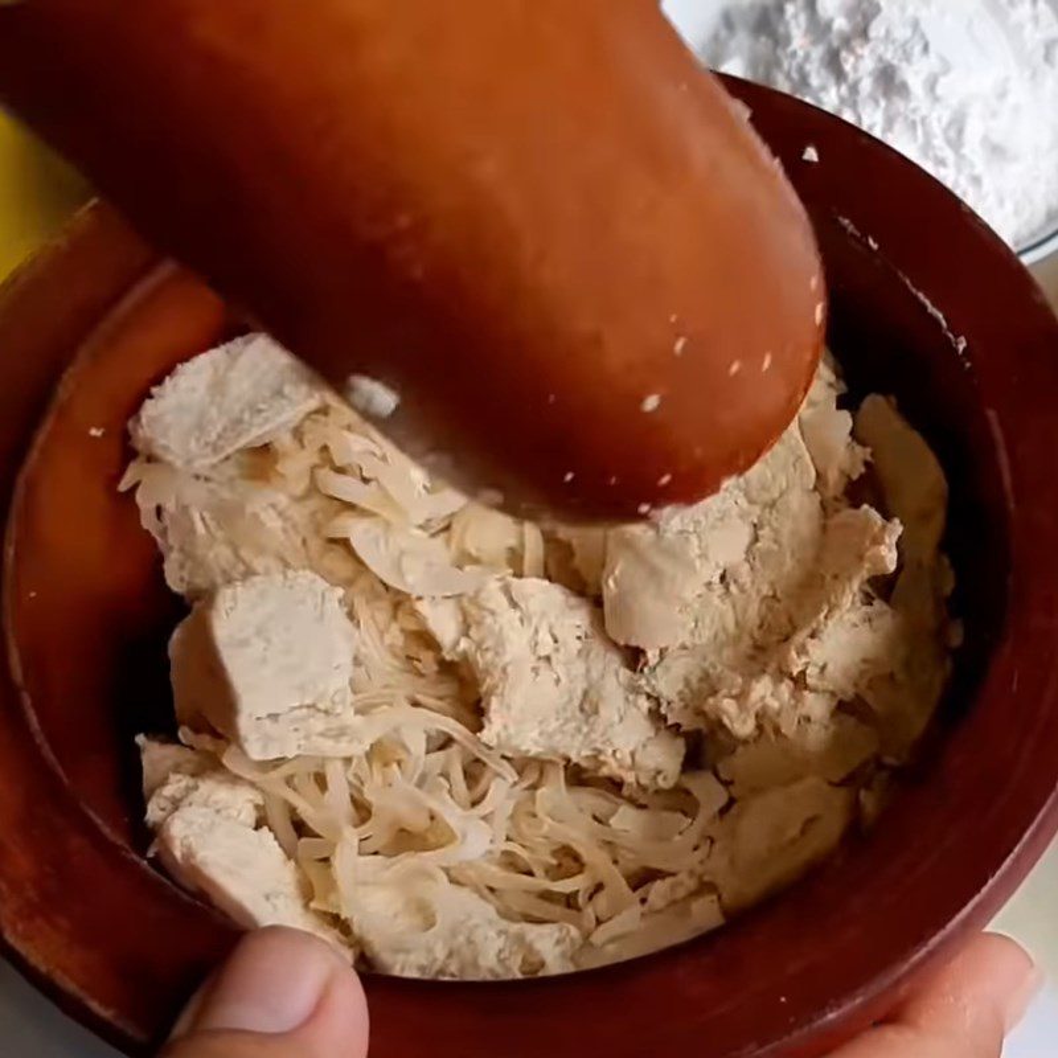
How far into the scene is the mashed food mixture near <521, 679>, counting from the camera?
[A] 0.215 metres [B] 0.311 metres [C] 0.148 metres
B
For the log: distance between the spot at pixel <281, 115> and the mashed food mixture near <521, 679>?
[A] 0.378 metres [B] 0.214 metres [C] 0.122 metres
C
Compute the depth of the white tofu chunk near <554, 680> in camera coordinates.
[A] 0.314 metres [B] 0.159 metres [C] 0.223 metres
A
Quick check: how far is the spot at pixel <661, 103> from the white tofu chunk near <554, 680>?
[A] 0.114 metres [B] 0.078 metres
A
